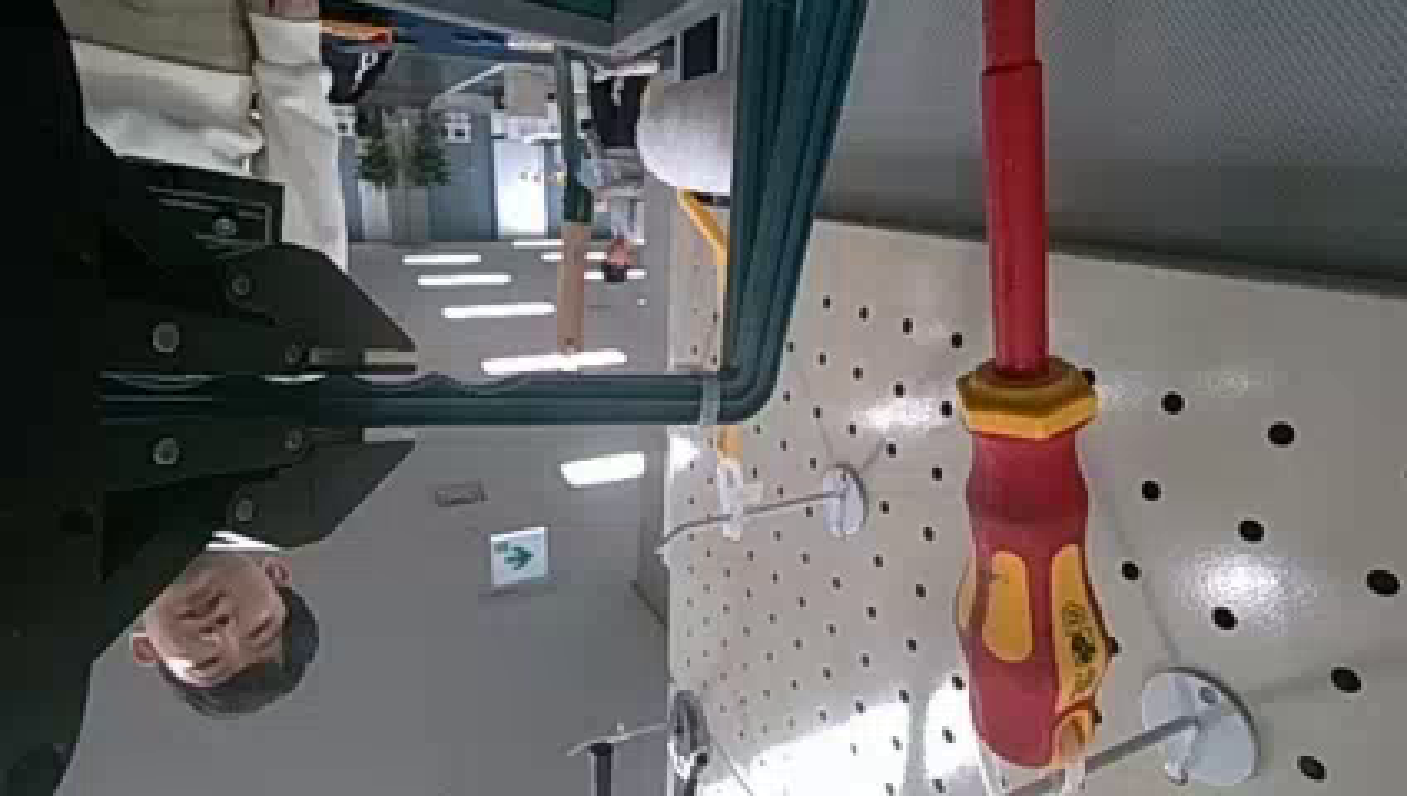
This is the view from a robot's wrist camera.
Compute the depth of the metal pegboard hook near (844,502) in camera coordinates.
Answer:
36.3 centimeters
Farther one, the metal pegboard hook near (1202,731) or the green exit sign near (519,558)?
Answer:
the green exit sign
